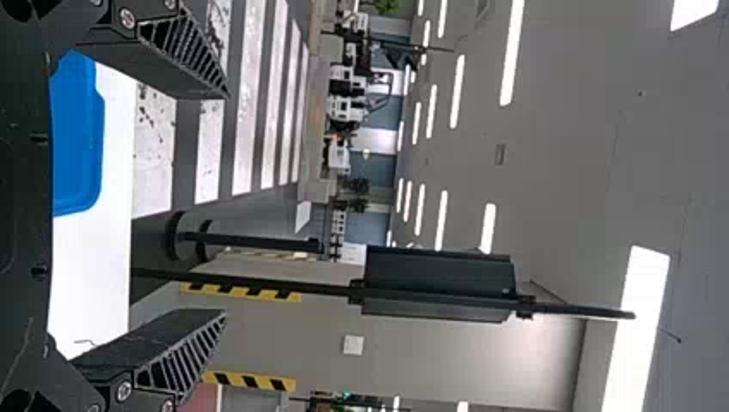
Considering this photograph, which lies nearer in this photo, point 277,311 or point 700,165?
point 700,165

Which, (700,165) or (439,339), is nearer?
(700,165)

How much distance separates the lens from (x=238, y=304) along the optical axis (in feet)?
7.741

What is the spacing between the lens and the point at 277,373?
2.467 meters

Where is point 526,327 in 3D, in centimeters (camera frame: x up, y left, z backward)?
(-83.0, -108.7, -249.1)

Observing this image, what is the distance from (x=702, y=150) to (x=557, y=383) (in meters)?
1.704

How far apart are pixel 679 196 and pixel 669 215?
0.120 metres

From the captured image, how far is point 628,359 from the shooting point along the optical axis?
7.127ft

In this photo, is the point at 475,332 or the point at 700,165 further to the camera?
the point at 475,332

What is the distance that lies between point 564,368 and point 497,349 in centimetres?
51.3

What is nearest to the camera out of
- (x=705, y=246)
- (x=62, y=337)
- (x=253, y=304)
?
(x=62, y=337)

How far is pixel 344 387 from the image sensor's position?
8.296 ft

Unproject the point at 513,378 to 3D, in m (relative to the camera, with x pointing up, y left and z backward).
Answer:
(-1.200, -1.013, -2.533)

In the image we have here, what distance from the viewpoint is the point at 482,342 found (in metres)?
2.481

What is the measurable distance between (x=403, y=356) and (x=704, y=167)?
79.34 inches

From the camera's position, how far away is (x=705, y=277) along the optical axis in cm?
184.4

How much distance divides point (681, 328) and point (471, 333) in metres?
1.115

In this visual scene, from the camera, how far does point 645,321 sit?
212.9 centimetres

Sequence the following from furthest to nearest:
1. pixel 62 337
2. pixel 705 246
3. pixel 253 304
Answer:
pixel 253 304
pixel 705 246
pixel 62 337

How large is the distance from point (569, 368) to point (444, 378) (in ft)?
2.847

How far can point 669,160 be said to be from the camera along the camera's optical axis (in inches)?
81.86

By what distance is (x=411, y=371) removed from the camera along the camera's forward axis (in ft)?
8.394

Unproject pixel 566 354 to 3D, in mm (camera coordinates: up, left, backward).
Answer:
(-1036, -1381, -2535)
